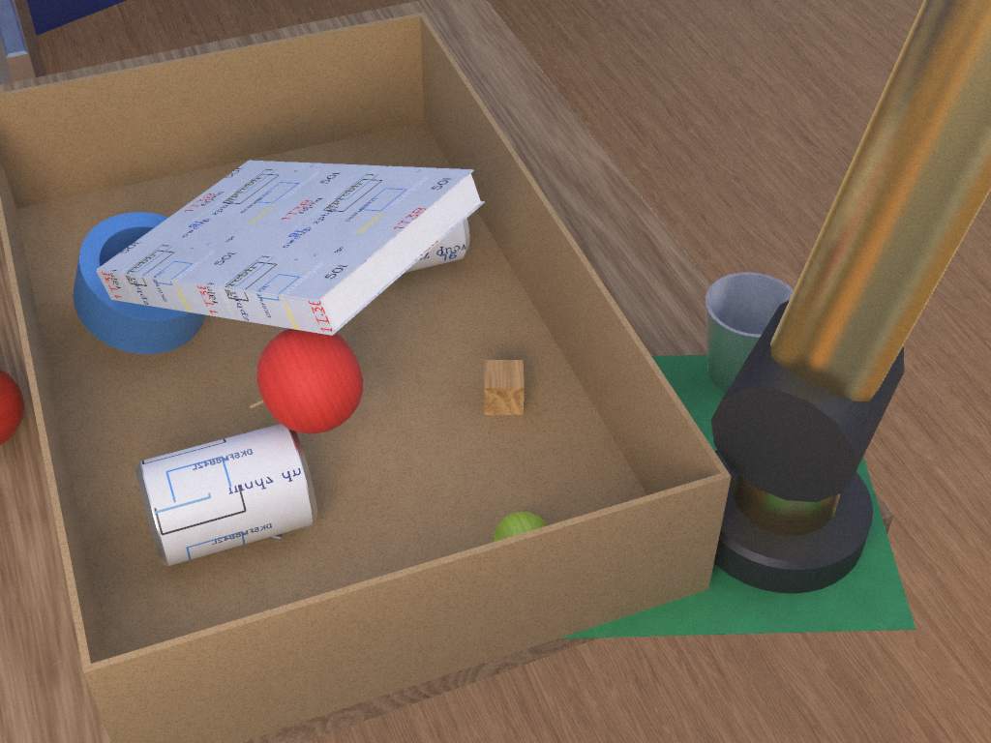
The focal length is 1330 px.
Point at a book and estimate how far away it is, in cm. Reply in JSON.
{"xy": [292, 242], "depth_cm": 92.9}
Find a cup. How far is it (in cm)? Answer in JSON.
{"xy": [741, 312], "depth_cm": 105.6}
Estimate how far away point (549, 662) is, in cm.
194.3
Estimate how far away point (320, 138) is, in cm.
127.3
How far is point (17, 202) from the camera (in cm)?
120.1
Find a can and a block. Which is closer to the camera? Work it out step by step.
Can: at (226, 493), depth ≈ 88.2 cm
Block: at (503, 387), depth ≈ 100.6 cm
Compare the depths: 88.2 < 100.6
Answer: can
